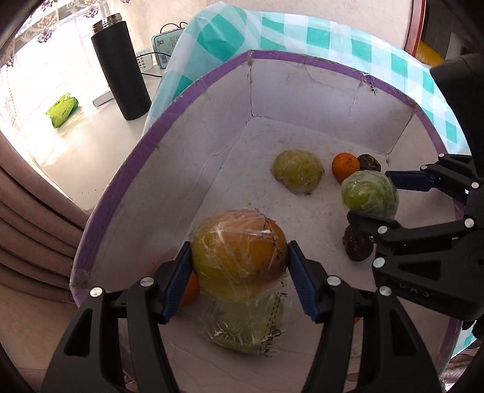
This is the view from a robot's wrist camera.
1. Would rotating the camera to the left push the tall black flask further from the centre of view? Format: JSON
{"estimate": "no"}
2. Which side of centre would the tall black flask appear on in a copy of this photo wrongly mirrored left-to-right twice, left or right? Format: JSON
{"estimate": "left"}
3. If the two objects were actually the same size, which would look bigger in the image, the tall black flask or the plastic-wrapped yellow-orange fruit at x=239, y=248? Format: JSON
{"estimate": "the plastic-wrapped yellow-orange fruit"}
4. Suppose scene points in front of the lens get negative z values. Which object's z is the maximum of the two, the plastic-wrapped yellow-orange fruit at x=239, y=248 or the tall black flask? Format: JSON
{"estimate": "the plastic-wrapped yellow-orange fruit"}
